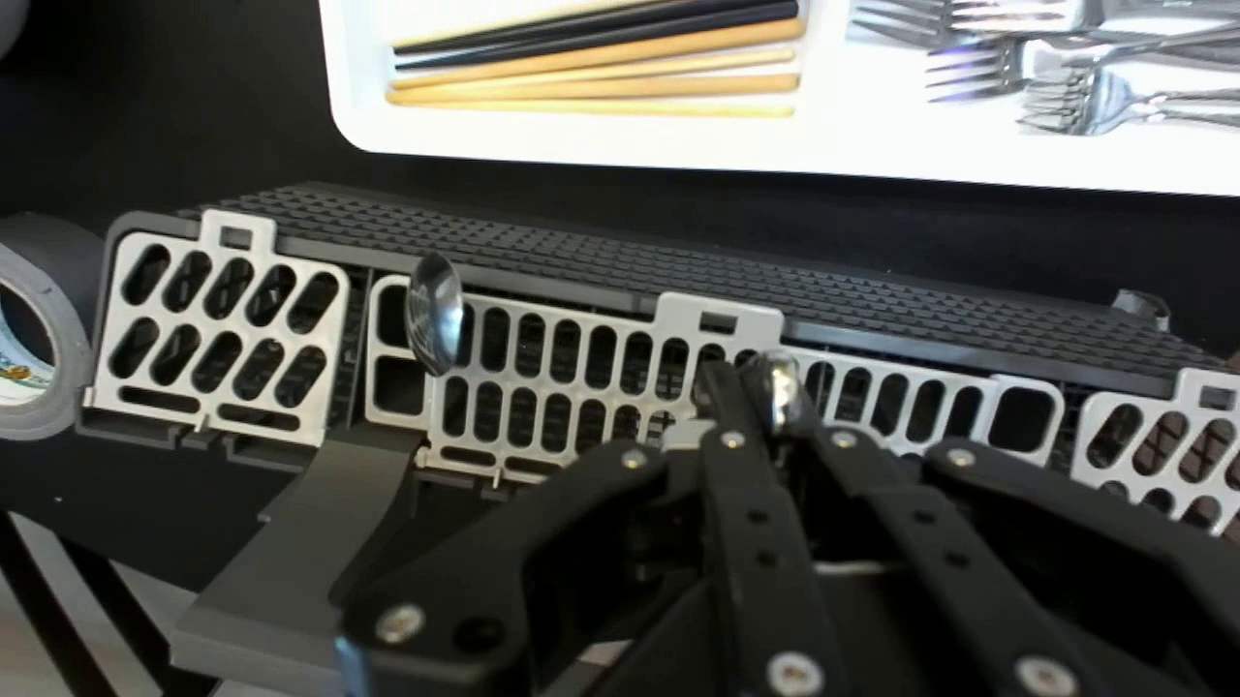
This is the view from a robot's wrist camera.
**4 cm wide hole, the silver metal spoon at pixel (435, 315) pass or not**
yes

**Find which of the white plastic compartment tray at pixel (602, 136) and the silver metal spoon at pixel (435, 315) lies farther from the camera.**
white plastic compartment tray

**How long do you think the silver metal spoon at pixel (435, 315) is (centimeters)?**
4

